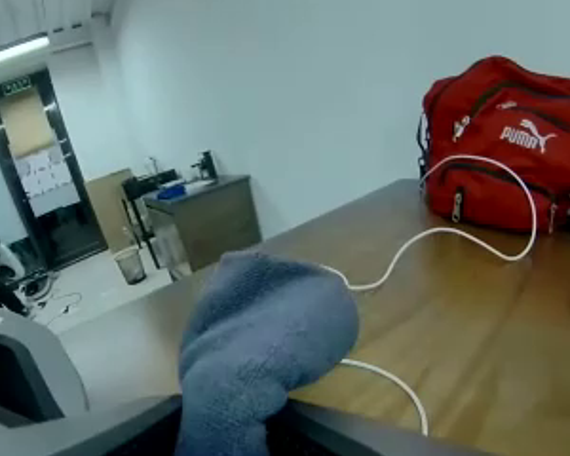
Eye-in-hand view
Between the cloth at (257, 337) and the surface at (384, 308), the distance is 27.9 cm.
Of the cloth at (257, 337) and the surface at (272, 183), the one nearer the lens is the cloth at (257, 337).
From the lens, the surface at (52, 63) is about 265.7 cm away.
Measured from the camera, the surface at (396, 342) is 27.5 cm away.
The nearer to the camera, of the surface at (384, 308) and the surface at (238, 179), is the surface at (384, 308).
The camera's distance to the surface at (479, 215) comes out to 46.3 cm.
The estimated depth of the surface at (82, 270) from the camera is 289.7 cm.
